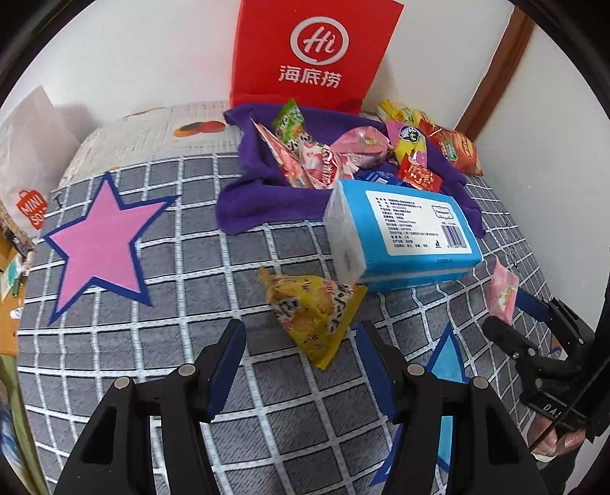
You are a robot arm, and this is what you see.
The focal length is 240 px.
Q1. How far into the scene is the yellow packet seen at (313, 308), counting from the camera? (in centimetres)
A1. 14.0 cm

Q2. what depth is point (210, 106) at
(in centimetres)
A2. 33.4 cm

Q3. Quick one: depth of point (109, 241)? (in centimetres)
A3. 17.5 cm

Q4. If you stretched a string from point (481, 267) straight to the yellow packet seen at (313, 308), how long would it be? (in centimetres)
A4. 28.4 cm

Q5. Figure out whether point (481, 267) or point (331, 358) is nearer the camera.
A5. Point (331, 358)

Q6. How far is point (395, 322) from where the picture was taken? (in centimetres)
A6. 19.8 cm

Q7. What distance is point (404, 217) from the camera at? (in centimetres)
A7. 18.4 cm

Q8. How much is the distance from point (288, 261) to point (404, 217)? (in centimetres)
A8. 10.9 cm

